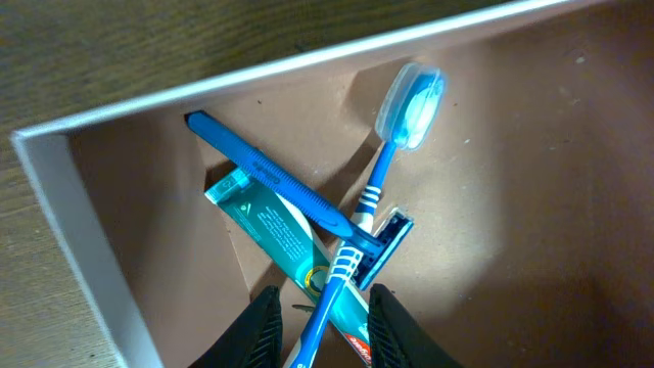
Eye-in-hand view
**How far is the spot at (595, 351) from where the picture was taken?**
0.190 meters from the camera.

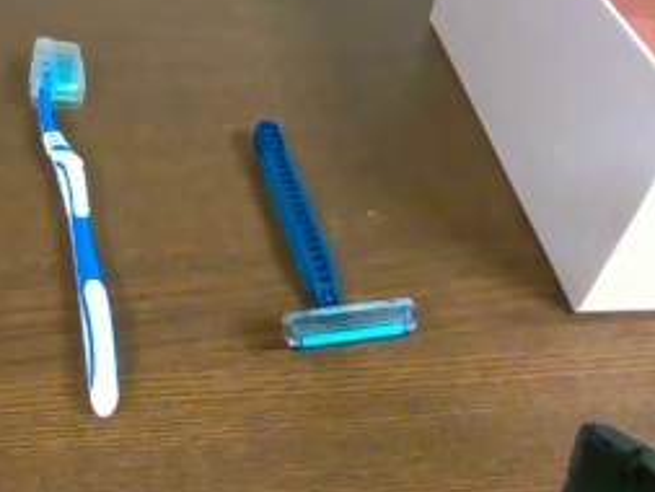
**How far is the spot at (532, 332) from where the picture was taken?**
0.312 meters from the camera.

